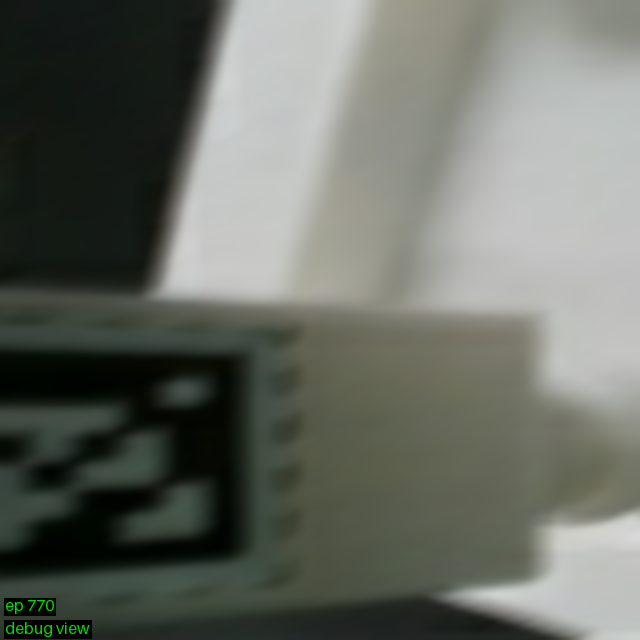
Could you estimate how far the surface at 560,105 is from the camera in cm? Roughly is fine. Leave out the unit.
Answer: 20
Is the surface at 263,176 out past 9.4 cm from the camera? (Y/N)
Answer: Y
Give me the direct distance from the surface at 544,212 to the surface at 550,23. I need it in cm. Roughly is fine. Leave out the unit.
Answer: 5
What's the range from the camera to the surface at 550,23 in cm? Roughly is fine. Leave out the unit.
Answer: 20
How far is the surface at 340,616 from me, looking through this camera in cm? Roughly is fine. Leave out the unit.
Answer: 22
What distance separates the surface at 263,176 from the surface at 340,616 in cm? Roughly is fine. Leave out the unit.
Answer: 12
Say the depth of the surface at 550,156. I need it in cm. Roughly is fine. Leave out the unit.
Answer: 20
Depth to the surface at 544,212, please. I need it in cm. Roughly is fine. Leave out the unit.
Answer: 20
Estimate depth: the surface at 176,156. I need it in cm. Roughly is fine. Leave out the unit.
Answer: 25
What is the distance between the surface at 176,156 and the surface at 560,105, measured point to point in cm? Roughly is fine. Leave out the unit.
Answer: 8
